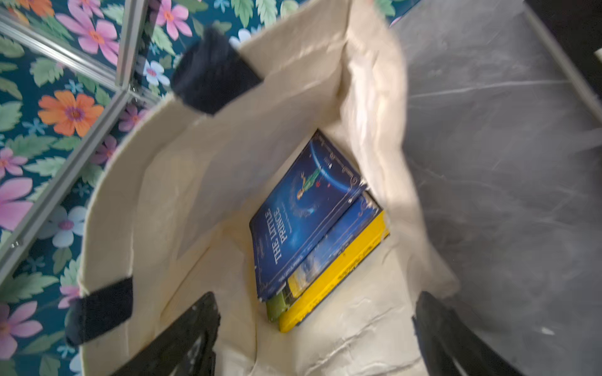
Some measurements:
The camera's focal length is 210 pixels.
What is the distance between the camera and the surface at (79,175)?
From the lens, the surface at (79,175) is about 51.0 cm away.
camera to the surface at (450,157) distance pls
The z-distance from the camera to the surface at (450,157) is 24.4 cm.
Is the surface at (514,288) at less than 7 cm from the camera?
No
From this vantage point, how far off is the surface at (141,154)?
The surface at (141,154) has a depth from the camera of 12.4 cm.
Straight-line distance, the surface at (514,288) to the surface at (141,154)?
The straight-line distance between the surface at (514,288) and the surface at (141,154) is 28.4 cm.
